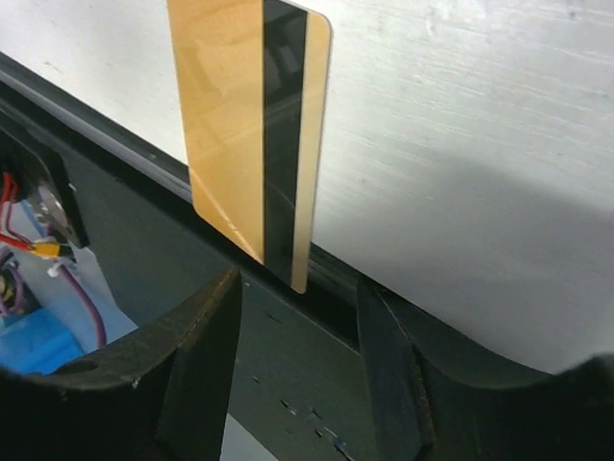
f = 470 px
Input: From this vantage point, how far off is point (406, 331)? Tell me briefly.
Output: I'd say 0.094 metres.
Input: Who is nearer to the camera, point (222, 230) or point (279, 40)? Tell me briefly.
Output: I'd say point (279, 40).
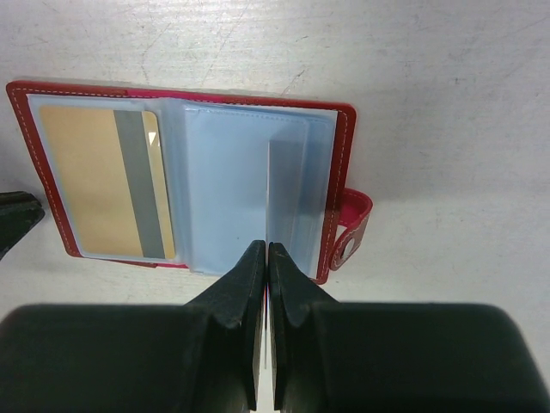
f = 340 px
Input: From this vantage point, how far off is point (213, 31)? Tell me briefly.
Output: I'd say 0.136 metres.
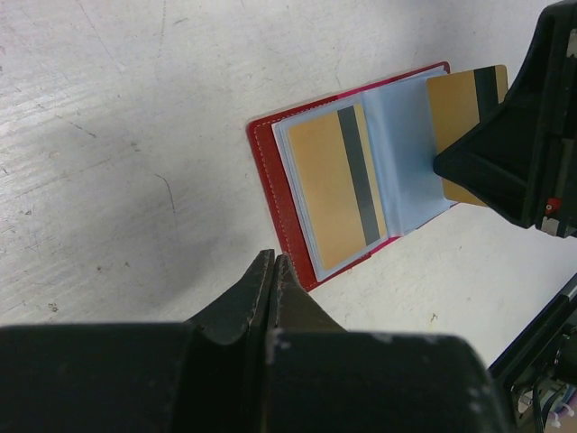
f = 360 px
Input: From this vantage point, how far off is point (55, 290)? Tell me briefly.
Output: I'd say 0.150 metres.
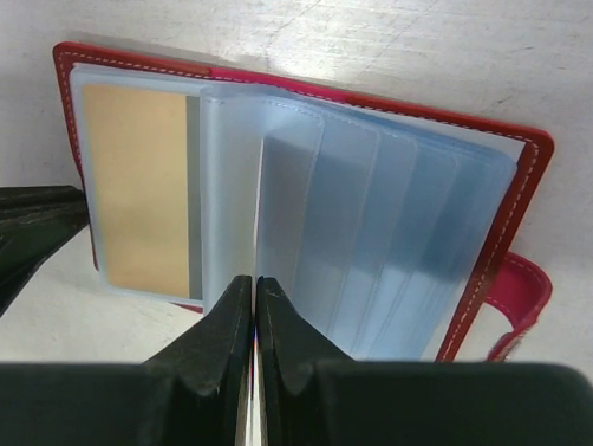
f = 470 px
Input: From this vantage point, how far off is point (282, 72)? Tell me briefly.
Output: I'd say 0.142 metres.
